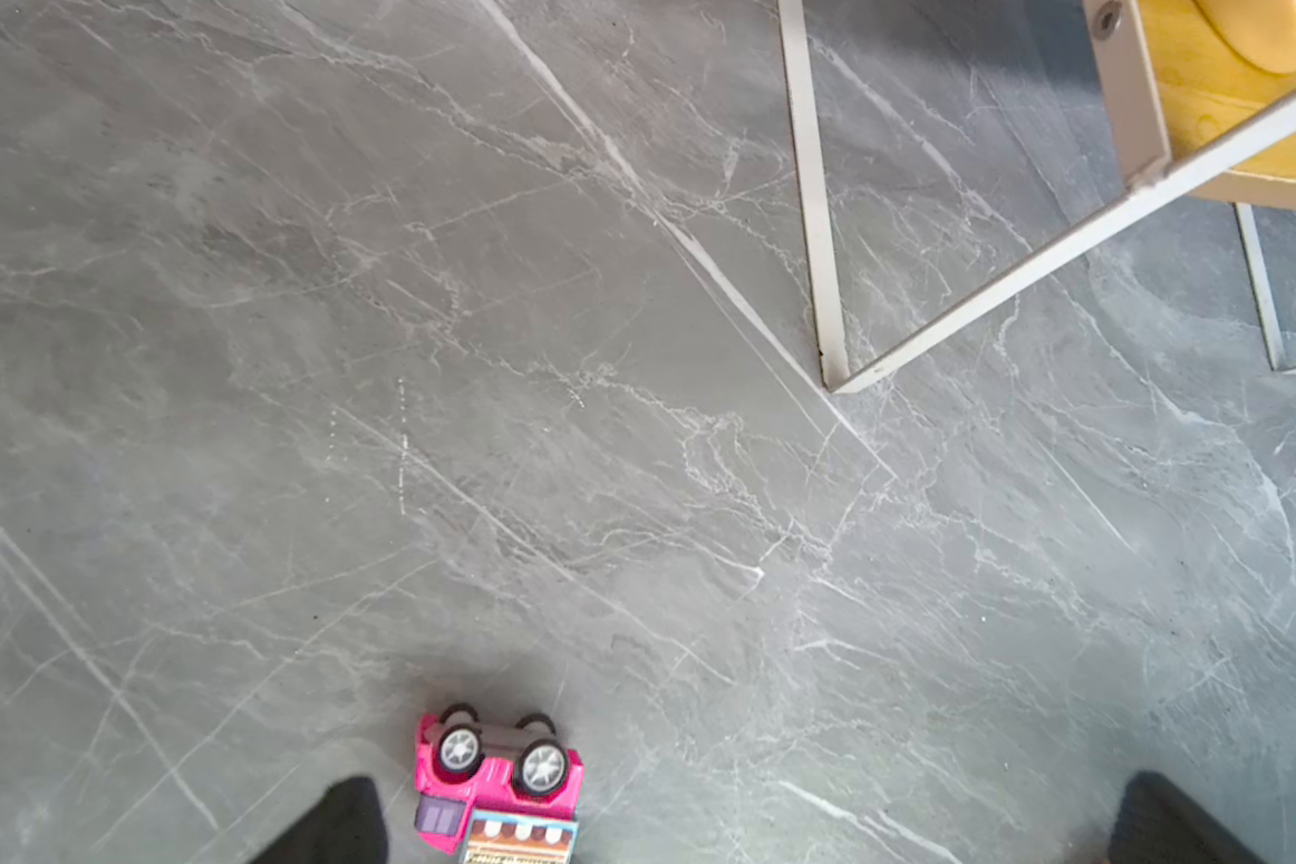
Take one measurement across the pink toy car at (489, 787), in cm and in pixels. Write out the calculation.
Physical span ≈ 4.4 cm
Edge pixels: (416, 779), (579, 797)
Span in pixels = sqrt((579 - 416)^2 + (797 - 779)^2) = 164 px
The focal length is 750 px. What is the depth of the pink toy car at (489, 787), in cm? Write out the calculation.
Distance from the camera = focal length * physical span / span in pixels = 750 * 4.4 / 164 = 20.1 cm
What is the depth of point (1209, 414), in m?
0.386
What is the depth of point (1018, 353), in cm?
34.5
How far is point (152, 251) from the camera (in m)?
0.223
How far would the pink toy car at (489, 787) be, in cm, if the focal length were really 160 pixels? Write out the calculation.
Distance from the camera = focal length * physical span / span in pixels = 160 * 4.4 / 164 = 4.3 cm
